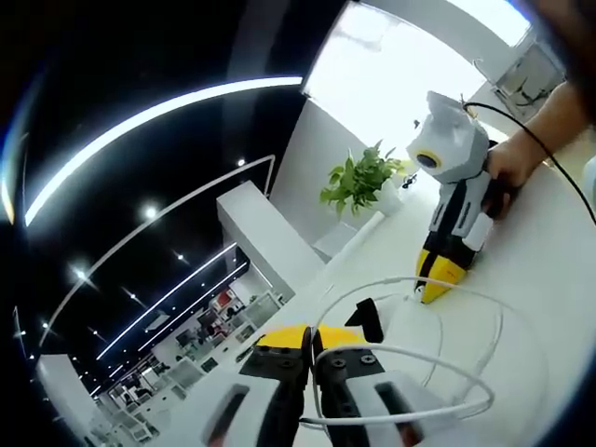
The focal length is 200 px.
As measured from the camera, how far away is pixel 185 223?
3073 mm

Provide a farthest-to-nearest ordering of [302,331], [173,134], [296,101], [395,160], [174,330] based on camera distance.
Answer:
[174,330] → [296,101] → [173,134] → [395,160] → [302,331]

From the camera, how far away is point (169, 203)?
236.5 cm

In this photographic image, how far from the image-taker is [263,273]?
3268mm

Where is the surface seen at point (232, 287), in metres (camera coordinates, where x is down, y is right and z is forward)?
(1.319, -1.869, 4.565)

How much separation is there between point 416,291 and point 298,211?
3664 mm

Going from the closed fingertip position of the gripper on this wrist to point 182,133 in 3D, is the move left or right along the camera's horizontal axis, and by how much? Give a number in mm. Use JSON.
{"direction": "left", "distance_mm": 1456}

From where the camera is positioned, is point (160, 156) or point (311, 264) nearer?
point (160, 156)

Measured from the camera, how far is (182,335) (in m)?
3.75

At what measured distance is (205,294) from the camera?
175.83 inches

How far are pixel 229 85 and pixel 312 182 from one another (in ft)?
6.72

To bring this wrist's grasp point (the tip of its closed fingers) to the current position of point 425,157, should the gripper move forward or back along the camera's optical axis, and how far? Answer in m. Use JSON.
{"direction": "forward", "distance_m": 0.036}

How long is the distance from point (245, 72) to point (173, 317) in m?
5.48

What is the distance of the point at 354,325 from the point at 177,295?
216.85 inches

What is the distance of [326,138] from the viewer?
2.54 m

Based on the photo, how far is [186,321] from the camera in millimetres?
3999

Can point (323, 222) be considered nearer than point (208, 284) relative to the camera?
Yes

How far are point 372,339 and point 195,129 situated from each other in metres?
2.56

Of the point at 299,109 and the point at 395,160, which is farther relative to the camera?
the point at 299,109

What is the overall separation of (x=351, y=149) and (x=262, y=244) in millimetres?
1897

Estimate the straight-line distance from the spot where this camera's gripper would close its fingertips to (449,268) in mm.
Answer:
134

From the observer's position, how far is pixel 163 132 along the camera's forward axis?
5.013 ft

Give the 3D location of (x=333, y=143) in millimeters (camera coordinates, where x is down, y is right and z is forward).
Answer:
(-1257, 371, 2515)

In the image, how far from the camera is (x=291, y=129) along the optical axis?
299.7cm

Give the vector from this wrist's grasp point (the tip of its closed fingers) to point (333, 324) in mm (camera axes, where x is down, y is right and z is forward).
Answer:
(95, 46, 169)

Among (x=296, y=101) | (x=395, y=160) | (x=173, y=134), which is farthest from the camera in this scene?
(x=296, y=101)

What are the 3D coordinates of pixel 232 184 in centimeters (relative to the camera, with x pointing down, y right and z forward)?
(-88.1, -132.5, 324.5)
